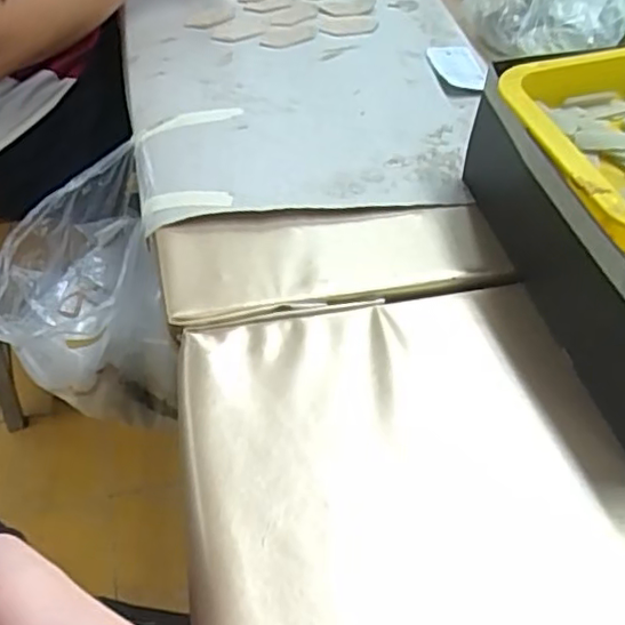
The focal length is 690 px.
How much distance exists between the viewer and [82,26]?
2.382 feet

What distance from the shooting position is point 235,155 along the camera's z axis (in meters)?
0.633

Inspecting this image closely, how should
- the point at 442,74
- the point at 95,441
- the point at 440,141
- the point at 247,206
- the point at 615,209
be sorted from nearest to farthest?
the point at 615,209 < the point at 247,206 < the point at 440,141 < the point at 442,74 < the point at 95,441

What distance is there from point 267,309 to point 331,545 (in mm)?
192

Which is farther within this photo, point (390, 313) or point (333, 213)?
point (333, 213)

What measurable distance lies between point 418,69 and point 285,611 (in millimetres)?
575

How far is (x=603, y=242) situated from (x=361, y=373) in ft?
0.604

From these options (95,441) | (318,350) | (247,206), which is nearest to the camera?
(318,350)

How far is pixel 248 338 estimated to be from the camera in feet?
1.694

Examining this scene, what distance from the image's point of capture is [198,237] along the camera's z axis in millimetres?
569

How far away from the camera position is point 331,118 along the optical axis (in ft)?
2.223

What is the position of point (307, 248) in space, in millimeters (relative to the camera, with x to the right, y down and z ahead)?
(-3, -52, 567)

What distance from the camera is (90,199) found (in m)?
0.696

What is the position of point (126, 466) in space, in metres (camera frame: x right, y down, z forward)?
(-0.346, 0.288, 1.283)

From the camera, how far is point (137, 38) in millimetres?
772

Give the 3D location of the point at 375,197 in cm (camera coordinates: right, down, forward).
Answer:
(5.5, -10.0, 60.2)

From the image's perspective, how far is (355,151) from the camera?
64.1cm

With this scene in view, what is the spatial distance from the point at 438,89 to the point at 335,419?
1.338ft

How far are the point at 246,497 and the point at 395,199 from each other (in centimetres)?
29.8

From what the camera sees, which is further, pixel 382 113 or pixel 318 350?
pixel 382 113

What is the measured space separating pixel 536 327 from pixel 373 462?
0.171m

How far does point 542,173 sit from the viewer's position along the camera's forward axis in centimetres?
48.1

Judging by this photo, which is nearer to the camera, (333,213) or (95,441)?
(333,213)
